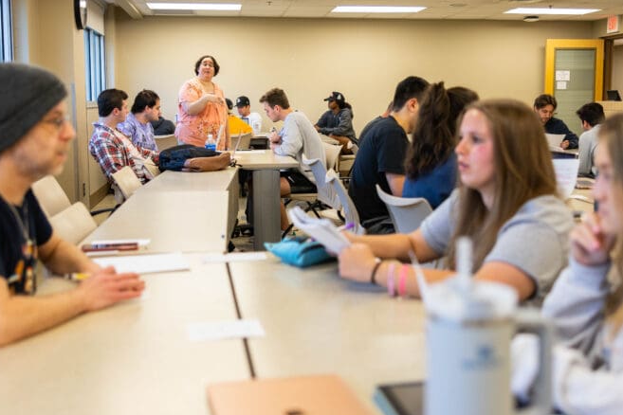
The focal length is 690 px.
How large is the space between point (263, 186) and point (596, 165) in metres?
4.43

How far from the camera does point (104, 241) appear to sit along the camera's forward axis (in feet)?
8.31

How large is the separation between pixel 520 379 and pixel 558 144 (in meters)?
5.55

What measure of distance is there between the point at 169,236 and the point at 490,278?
1386 mm

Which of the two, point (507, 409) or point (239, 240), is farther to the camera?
point (239, 240)

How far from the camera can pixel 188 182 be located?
4478mm

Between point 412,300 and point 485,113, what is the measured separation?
537 millimetres

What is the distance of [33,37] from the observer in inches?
259

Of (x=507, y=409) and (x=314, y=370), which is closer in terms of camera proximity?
(x=507, y=409)

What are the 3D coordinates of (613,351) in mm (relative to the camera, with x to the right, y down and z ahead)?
(533, 253, 1235)

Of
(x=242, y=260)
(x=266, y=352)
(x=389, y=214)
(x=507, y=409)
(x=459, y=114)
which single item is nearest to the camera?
(x=507, y=409)

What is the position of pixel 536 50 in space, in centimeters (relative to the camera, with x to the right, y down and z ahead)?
(413, -289, 1257)

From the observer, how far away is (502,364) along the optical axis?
27.5 inches

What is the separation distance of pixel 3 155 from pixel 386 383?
1.03 metres

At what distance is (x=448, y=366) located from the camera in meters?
0.69

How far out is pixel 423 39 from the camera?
12.3 metres

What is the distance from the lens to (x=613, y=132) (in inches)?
48.4

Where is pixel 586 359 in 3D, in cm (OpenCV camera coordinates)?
(53, 29, 135)

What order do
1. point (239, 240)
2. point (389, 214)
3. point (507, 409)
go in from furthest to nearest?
point (239, 240), point (389, 214), point (507, 409)

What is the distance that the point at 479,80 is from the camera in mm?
12528

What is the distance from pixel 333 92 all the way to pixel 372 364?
35.1 ft

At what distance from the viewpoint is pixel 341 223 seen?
437cm
